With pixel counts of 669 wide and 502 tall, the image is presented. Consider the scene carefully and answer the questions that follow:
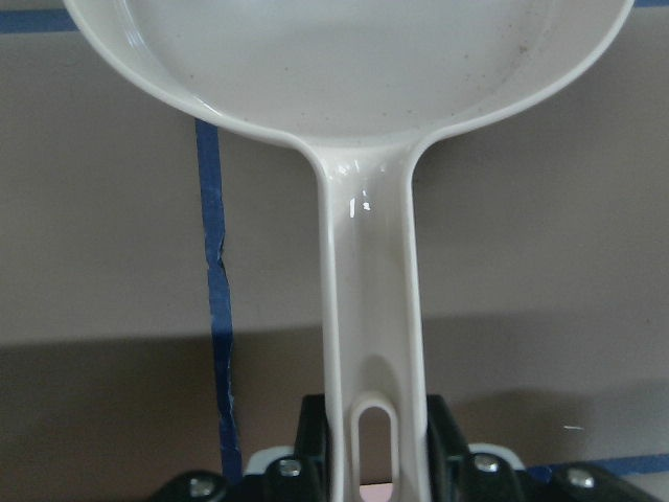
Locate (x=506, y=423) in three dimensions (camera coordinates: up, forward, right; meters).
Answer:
(-0.087, 0.248, 0.087)

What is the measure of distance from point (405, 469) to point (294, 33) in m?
0.18

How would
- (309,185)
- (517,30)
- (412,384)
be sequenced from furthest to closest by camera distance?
1. (309,185)
2. (517,30)
3. (412,384)

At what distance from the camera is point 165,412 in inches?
9.64

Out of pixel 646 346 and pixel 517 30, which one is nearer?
pixel 517 30

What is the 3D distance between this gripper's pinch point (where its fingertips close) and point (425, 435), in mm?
26

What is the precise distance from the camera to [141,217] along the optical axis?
237 millimetres

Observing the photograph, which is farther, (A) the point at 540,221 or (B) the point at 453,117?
(A) the point at 540,221

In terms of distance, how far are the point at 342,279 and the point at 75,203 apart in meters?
0.15

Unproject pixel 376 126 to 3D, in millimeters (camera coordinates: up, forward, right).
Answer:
(54, 205, 17)

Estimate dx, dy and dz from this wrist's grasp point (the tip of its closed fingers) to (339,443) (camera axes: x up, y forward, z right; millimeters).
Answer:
(3, -21, -11)

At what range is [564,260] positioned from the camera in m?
0.24

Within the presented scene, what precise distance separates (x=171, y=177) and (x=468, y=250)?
0.491ft

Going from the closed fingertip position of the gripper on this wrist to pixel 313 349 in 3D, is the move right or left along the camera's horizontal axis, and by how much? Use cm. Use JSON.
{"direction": "left", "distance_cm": 2.3}

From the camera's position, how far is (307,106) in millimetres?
210

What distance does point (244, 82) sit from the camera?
8.27 inches

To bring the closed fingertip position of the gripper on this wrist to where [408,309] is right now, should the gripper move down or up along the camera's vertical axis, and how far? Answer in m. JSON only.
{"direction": "up", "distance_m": 0.040}

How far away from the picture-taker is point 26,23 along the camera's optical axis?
228 mm

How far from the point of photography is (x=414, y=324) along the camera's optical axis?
6.08 inches

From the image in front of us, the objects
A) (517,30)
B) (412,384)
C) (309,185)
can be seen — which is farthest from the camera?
(309,185)

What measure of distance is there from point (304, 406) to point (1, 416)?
18.8 centimetres

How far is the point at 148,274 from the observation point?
23.9 cm

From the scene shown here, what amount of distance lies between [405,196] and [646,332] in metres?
0.17

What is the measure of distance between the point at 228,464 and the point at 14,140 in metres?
0.19

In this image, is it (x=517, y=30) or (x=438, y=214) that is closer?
(x=517, y=30)

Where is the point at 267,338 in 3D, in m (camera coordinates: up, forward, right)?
(-0.043, 0.243, -0.034)

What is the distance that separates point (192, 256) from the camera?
23.9 cm
